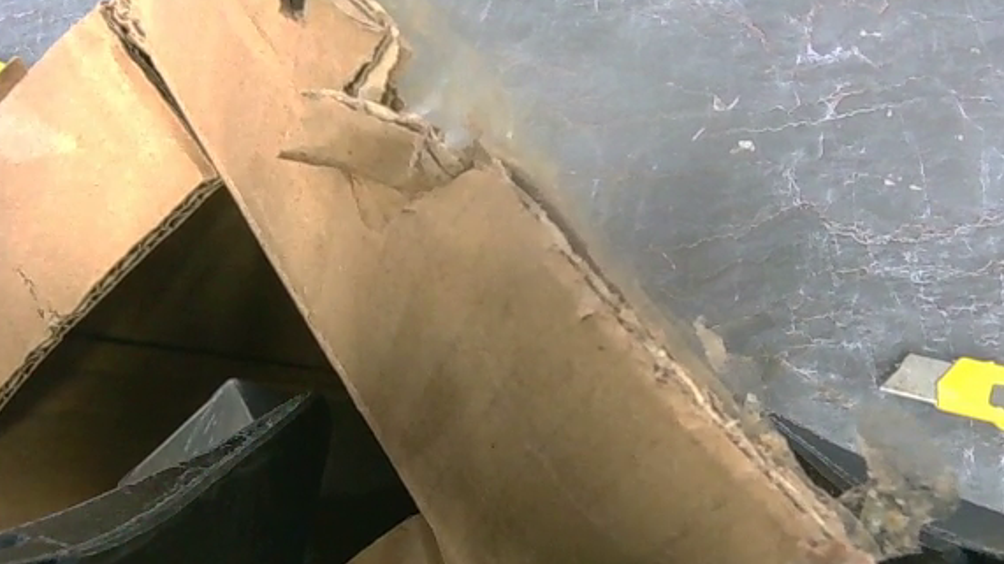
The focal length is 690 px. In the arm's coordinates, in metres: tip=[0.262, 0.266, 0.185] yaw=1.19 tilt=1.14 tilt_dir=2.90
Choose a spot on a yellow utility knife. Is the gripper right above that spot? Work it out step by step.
Yellow utility knife: pixel (987, 392)
Spot straight below the gripper: (524, 412)
Gap right in the image ~ 0.138 m
Gap up in the image ~ 0.019 m
Image right, in the arm's axes = (cos(yaw), sin(yaw)) = (cos(1.19), sin(1.19)) = (0.372, 0.928)
Image up, in the arm's axes = (-sin(yaw), cos(yaw)) = (-0.928, 0.372)
Move = gap right * image right + gap up * image up = 0.138 * (0.372, 0.928) + 0.019 * (-0.928, 0.372) = (0.034, 0.135) m
Target = tip + move = (0.262, 0.266) + (0.034, 0.135) = (0.296, 0.401) m
Distance to move = sqrt(0.034**2 + 0.135**2) = 0.139 m
Lined up (within 0.02 m)? 0.139 >= 0.02, so no
